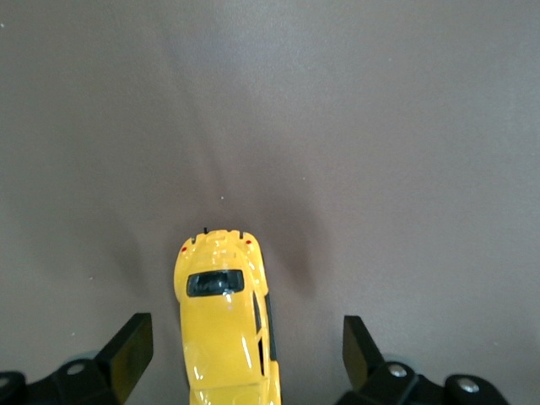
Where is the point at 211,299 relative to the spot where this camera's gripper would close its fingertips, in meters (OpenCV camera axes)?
(-0.016, -0.017, -0.018)

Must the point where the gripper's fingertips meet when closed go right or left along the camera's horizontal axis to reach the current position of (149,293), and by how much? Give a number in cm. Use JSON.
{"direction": "left", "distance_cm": 5.6}

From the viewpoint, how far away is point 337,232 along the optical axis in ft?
0.583

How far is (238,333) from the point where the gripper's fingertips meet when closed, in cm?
1.8

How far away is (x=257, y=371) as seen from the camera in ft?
0.490

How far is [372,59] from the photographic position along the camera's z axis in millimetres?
171

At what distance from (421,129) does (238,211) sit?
0.108m

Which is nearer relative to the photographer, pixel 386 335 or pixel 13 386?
pixel 13 386

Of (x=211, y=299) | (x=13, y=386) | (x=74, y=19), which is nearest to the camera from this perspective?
(x=13, y=386)

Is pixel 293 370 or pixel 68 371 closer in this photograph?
pixel 68 371

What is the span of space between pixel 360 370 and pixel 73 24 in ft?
0.689

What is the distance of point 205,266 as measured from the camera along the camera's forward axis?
0.151 meters

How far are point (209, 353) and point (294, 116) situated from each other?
0.124 m

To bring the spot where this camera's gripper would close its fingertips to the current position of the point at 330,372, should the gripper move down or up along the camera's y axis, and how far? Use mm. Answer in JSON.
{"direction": "down", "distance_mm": 36}

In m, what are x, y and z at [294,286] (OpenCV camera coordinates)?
(0.013, 0.045, 0.180)

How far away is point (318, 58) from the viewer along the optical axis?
0.171 metres

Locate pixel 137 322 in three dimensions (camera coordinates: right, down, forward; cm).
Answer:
(-5.7, 5.0, 13.6)

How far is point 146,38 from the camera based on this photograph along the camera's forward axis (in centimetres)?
16.8

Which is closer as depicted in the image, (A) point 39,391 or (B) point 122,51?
(A) point 39,391

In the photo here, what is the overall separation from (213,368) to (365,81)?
16.1 centimetres

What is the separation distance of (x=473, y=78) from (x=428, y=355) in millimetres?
155

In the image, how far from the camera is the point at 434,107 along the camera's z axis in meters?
0.174

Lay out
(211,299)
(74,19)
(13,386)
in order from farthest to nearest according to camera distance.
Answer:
(74,19)
(211,299)
(13,386)

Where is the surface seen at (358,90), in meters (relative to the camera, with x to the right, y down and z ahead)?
(0.046, -0.060, 0.172)

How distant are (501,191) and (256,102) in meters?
0.142

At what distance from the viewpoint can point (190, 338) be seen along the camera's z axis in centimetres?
14.7

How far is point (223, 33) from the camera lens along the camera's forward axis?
16.9 centimetres
